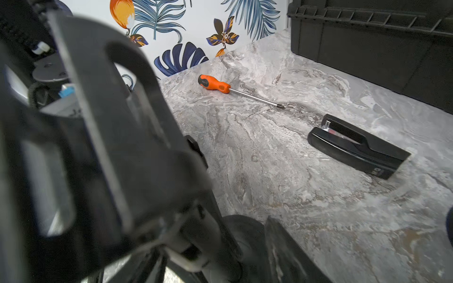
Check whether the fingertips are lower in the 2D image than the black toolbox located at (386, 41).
Yes.
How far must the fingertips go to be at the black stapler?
21.8 cm.
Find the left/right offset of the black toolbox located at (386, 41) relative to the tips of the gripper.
Right by 27.9 cm.
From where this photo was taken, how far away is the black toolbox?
26.7 cm.
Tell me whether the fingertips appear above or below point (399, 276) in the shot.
Above.
